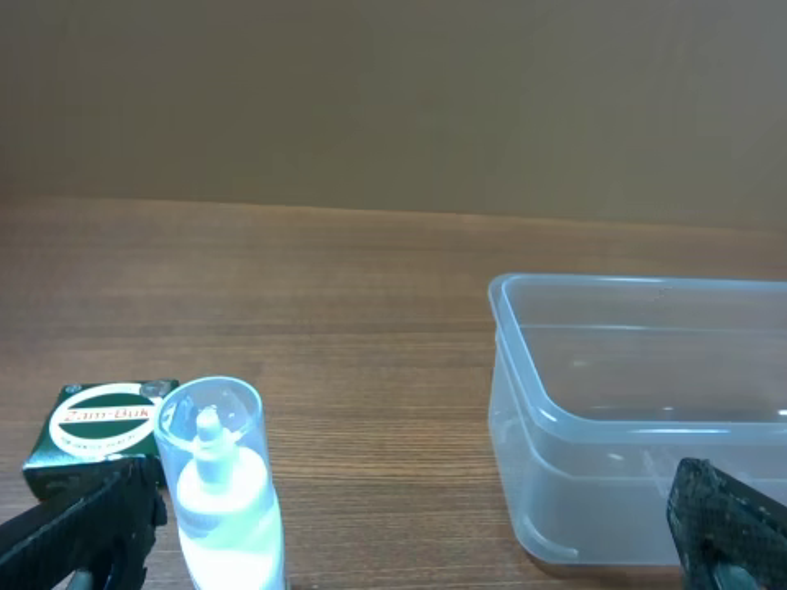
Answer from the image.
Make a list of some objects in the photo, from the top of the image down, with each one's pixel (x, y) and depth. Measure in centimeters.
1. green soap box: [89, 425], 28.2 cm
2. clear plastic bottle: [210, 438], 15.0 cm

